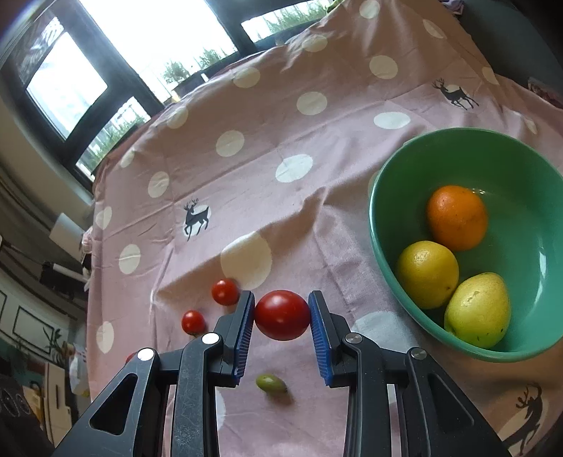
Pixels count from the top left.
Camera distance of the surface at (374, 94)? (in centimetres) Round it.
37 cm.
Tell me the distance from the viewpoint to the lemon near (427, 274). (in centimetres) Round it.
12 cm.
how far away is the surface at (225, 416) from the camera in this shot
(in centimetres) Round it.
16 cm.
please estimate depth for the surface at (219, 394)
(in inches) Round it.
7 in.
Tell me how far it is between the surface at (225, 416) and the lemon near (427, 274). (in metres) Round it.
0.22 m.
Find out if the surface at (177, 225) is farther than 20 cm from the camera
Yes.
